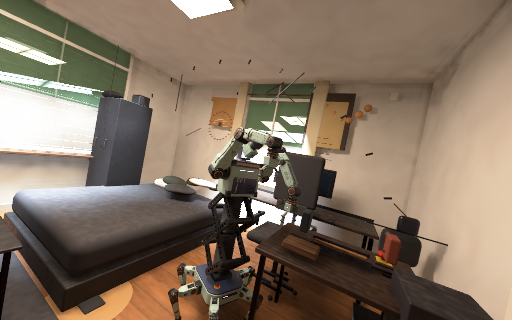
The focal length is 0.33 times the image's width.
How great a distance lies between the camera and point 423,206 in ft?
6.41

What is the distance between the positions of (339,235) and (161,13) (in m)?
3.70

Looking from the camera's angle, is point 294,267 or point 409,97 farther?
point 409,97

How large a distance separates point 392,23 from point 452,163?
1310 millimetres

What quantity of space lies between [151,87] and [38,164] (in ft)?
7.09

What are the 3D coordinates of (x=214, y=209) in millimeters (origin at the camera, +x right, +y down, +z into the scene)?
(-352, 420, 1578)

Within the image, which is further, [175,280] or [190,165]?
[190,165]

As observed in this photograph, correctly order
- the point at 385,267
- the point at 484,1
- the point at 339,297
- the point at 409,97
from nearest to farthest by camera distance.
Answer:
1. the point at 385,267
2. the point at 484,1
3. the point at 339,297
4. the point at 409,97

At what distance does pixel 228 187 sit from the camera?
137.0cm

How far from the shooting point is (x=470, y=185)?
4.154 feet

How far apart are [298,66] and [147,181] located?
3.79m

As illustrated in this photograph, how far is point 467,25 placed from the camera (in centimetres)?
151.6

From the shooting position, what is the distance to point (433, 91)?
7.758ft

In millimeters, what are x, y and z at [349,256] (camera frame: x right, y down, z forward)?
(601, 620, 1194)

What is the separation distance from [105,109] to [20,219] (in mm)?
1707

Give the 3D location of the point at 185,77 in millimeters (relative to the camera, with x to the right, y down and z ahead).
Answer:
(-1528, -1788, 4028)

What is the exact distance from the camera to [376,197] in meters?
2.63

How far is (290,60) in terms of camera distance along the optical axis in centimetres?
254.9

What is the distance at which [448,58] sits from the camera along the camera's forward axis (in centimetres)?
193.1

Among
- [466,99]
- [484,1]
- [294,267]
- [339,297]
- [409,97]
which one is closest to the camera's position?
[294,267]

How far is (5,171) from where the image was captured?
7.854ft

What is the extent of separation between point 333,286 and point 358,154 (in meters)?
2.24

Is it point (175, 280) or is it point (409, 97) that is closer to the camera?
point (175, 280)
